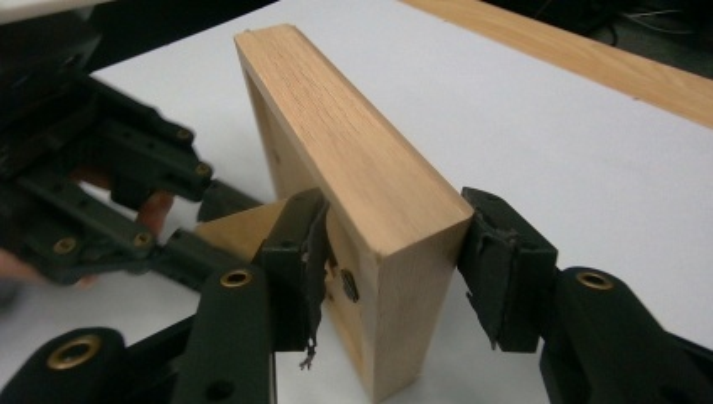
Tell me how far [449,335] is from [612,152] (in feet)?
0.57

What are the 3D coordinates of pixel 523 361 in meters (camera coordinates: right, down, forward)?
(0.079, 0.074, 0.170)

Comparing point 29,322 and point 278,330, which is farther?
point 29,322

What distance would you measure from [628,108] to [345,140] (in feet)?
0.88

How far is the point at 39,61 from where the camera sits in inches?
4.93

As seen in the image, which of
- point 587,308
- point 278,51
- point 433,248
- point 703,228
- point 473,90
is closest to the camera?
point 587,308

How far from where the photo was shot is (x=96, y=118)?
154 mm

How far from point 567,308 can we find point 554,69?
0.31 metres

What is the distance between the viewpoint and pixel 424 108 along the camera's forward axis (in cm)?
29.6

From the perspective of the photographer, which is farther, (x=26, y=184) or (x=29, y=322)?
(x=29, y=322)

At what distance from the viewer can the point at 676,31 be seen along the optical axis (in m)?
1.34

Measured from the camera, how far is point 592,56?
35.1cm

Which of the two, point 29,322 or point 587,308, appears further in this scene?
point 29,322

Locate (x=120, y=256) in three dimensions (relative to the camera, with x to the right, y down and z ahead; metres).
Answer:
(-0.084, 0.019, 0.130)

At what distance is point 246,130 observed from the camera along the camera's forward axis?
1.001 feet

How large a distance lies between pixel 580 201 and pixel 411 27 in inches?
10.16

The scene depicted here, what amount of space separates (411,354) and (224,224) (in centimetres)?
9.1

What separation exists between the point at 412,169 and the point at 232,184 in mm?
201

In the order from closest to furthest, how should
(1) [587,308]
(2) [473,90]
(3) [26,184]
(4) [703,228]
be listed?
(1) [587,308] → (3) [26,184] → (4) [703,228] → (2) [473,90]

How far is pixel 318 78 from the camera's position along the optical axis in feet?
0.47

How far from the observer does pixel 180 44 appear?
0.42 metres

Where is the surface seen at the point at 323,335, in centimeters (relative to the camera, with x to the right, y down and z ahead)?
(-1.6, 6.9, 18.8)

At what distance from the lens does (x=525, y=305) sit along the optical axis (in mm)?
75
